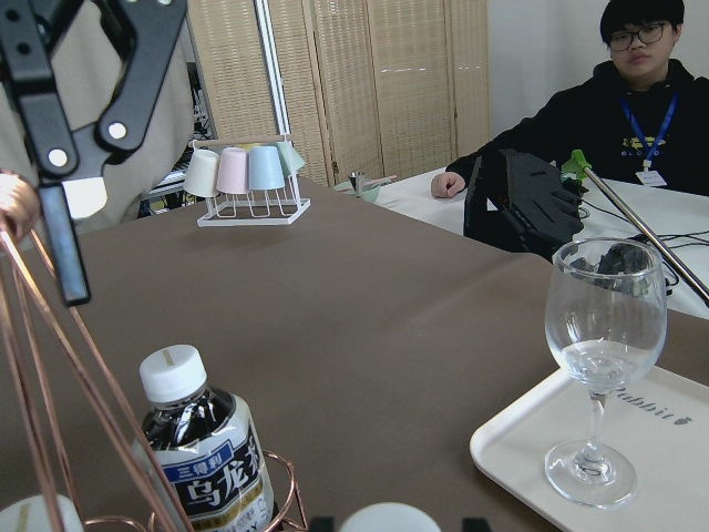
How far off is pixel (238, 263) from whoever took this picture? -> approx. 0.918 m
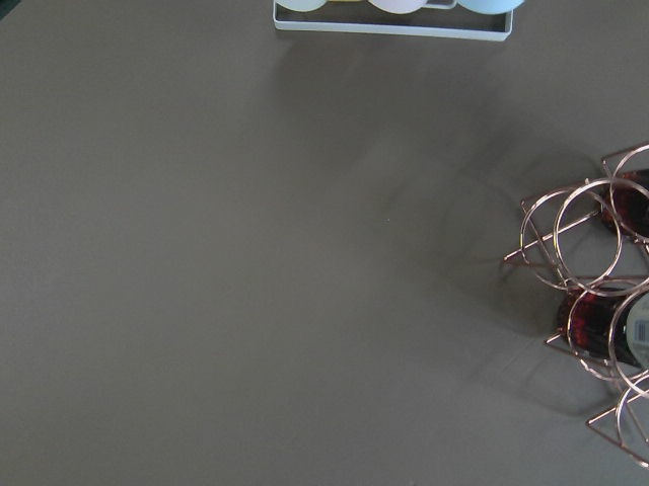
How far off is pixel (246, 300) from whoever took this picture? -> approx. 0.458 m
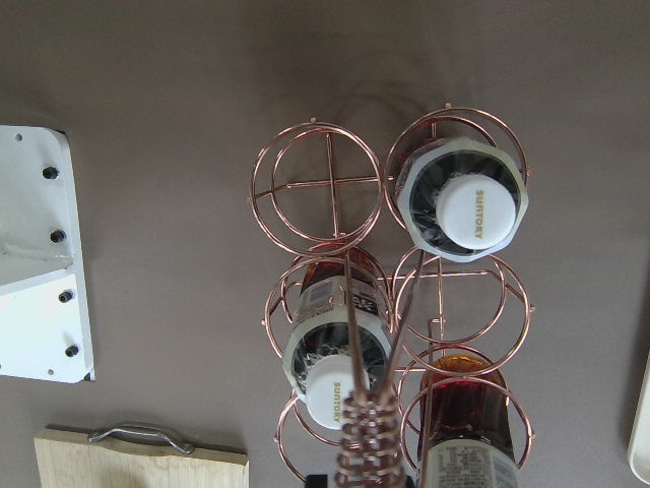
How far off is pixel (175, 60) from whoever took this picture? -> approx. 0.399 m
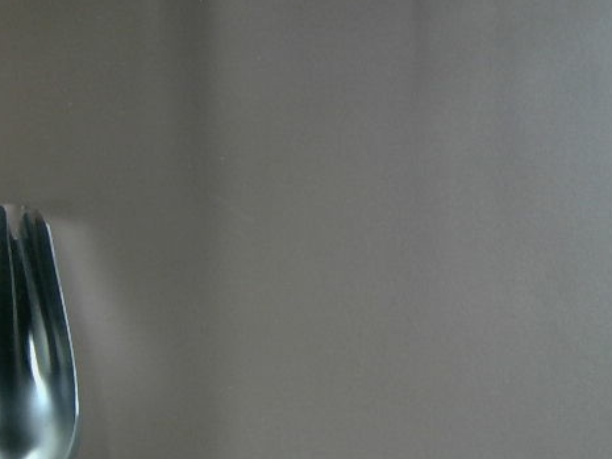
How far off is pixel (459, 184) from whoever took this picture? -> approx. 0.293 m
